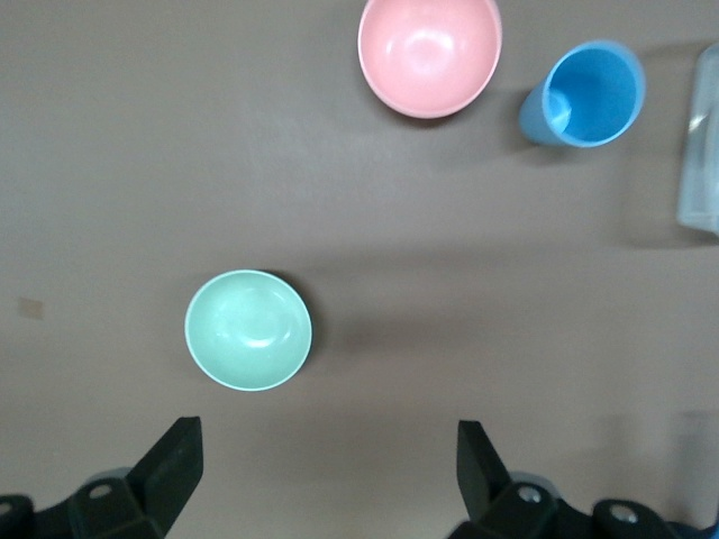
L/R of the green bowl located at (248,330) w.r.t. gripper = left
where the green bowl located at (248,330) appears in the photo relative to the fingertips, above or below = above
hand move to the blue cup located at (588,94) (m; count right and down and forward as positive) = 0.241, -0.205, 0.294
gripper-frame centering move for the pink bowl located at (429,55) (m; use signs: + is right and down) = 0.085, -0.252
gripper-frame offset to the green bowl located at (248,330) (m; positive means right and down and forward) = -0.121, 0.052, 0.352
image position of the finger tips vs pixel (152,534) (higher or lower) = higher
